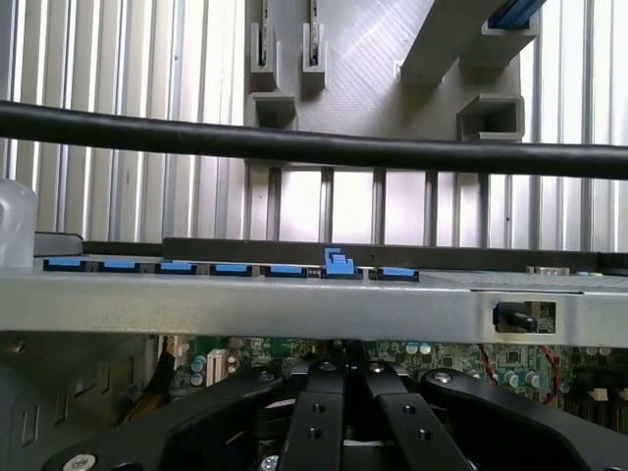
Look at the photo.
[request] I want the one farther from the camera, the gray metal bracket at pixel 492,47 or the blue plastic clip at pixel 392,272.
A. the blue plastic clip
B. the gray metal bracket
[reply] B.
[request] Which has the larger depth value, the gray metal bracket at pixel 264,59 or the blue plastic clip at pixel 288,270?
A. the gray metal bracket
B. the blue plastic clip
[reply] A.
